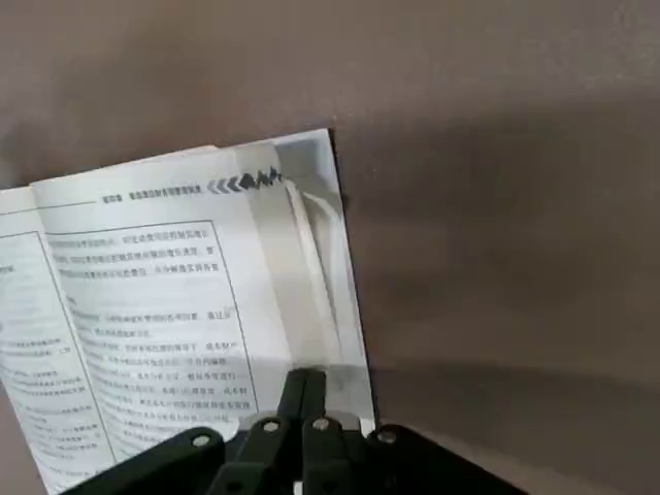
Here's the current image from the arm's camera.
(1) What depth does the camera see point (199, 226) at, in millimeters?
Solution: about 144 millimeters
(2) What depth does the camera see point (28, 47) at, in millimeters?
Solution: about 206 millimeters
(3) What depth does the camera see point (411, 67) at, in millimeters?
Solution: about 113 millimeters
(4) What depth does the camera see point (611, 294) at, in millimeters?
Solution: about 104 millimeters
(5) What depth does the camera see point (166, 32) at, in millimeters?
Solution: about 156 millimeters
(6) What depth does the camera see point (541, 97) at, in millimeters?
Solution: about 99 millimeters
